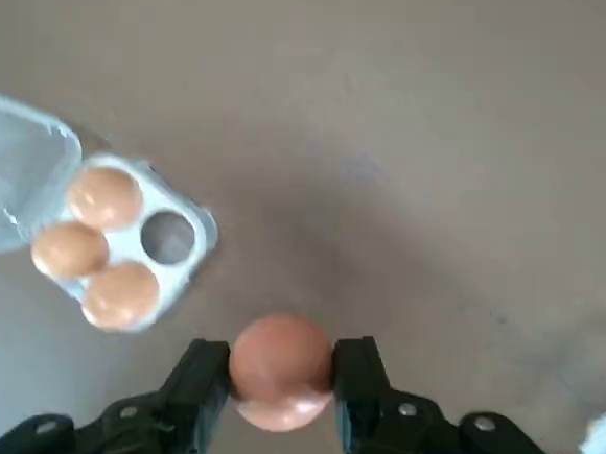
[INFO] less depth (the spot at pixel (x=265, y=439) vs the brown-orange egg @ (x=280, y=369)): the brown-orange egg @ (x=280, y=369)
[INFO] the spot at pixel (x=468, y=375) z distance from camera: 305 millimeters
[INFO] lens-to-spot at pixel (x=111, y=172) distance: 265 millimeters
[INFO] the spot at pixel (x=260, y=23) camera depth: 279 millimeters
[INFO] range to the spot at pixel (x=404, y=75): 275 millimeters
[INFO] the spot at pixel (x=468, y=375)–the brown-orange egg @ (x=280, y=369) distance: 234 millimeters
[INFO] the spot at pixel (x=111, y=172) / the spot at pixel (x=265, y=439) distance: 242 millimeters
